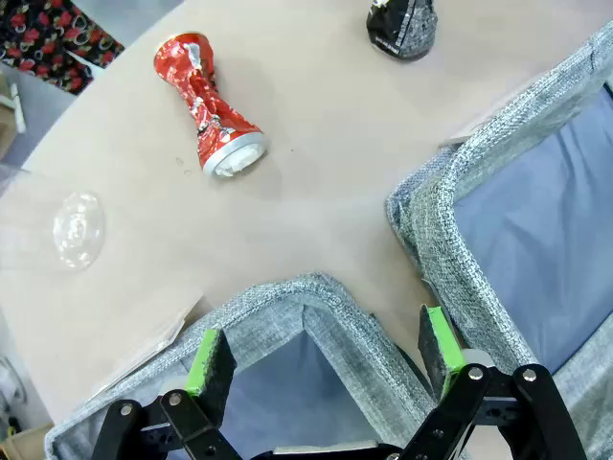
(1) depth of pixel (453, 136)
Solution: About 24.3 cm.
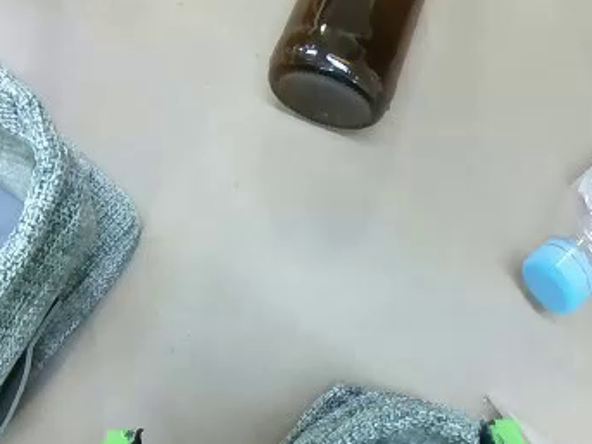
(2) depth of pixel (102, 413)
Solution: About 24.7 cm.
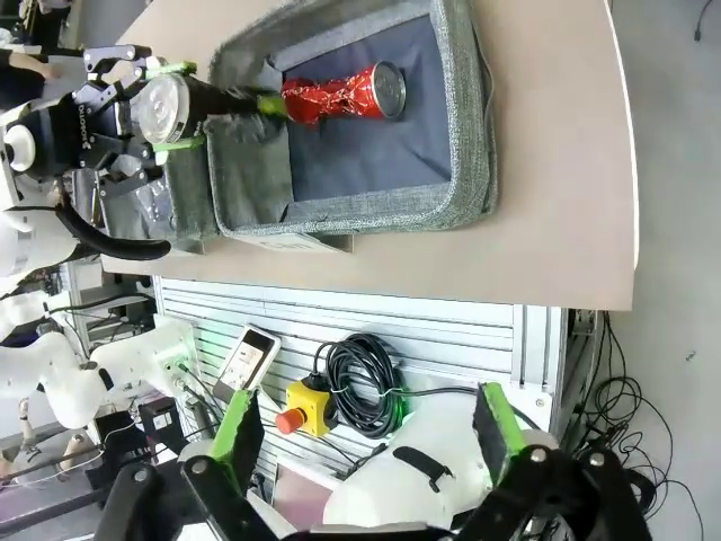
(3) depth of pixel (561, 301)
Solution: About 30.7 cm.
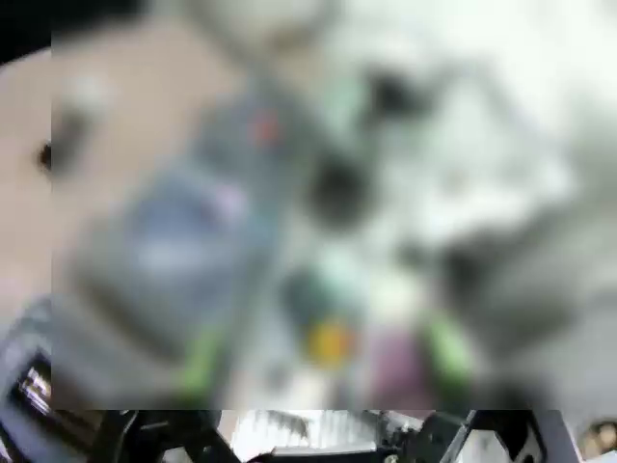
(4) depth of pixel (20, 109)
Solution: About 34.1 cm.
